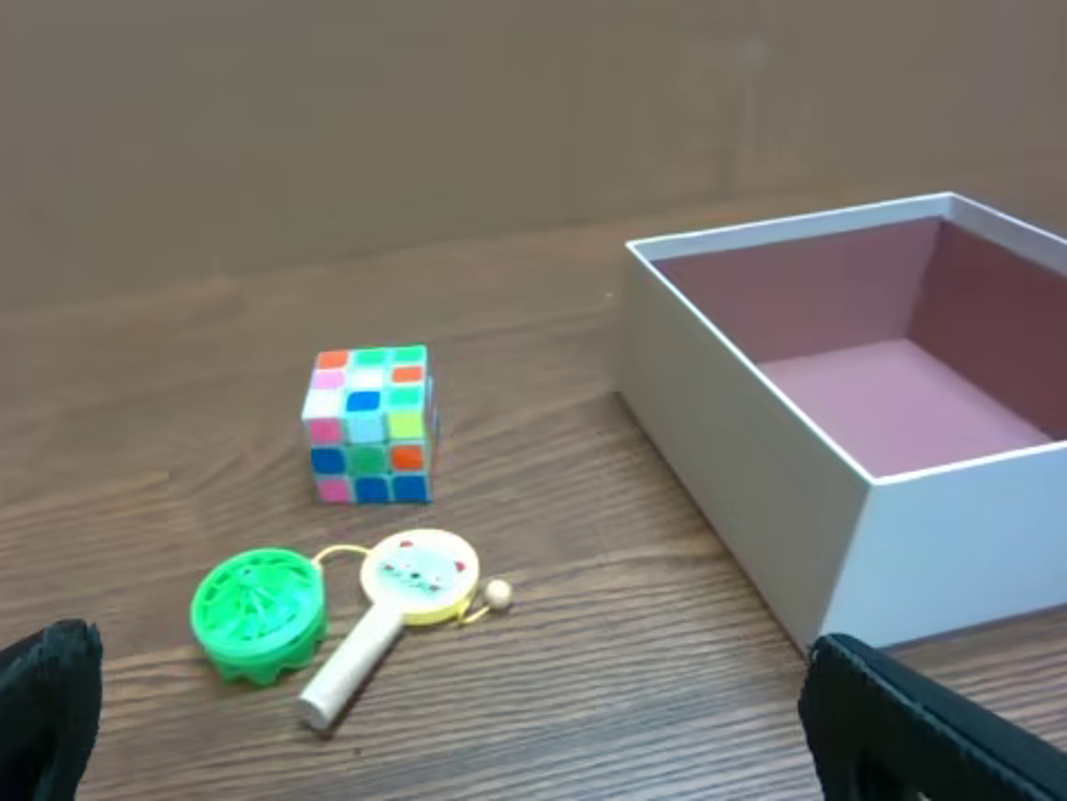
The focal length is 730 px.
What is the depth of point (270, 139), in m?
0.548
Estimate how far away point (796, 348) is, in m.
0.426
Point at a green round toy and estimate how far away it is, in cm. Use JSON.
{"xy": [258, 604], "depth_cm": 28.4}
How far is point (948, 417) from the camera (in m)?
0.378
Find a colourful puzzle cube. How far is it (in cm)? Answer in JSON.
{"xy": [367, 419], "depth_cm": 32.7}
